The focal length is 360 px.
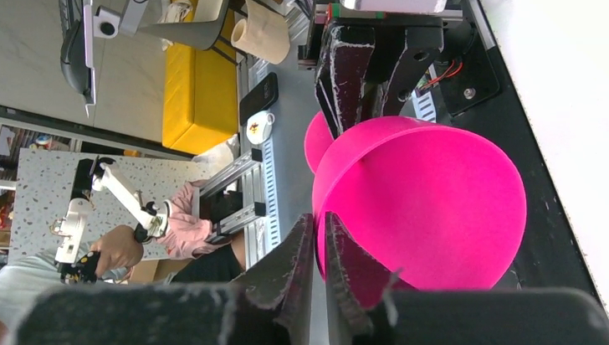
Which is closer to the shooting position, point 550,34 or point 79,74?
point 550,34

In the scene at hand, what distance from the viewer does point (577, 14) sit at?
376mm

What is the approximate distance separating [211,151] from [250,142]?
194.8 cm

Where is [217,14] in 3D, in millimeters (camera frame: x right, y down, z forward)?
(-503, -921, 2132)

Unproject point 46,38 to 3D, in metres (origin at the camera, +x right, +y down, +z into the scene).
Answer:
(-1.584, -0.825, 2.287)

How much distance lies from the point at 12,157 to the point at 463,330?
283.5cm

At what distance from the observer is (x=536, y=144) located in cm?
38.5

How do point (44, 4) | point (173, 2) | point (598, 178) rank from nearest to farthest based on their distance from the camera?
point (598, 178) < point (44, 4) < point (173, 2)

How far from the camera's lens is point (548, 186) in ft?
1.205

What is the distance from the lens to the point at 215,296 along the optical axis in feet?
0.111

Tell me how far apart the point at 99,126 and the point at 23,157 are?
437mm

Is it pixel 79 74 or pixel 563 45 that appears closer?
pixel 563 45

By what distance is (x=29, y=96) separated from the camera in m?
2.147

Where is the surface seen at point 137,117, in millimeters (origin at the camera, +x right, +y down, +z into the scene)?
(-1153, -379, 2554)

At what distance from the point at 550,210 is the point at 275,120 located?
0.555 m

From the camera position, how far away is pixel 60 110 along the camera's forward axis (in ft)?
7.344

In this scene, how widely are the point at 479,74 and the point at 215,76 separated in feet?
7.637

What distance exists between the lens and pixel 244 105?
34.80 inches

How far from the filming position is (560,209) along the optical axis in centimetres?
35.6

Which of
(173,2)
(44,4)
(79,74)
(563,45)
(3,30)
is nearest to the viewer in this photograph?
(563,45)

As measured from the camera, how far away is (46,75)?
2233 mm

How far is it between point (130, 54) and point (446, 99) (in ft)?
8.888
